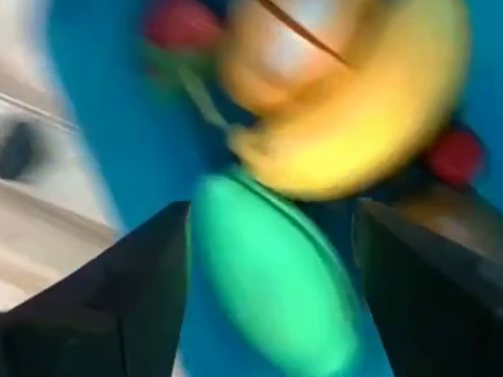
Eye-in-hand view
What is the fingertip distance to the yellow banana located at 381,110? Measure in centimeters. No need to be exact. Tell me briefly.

It measures 6 cm.

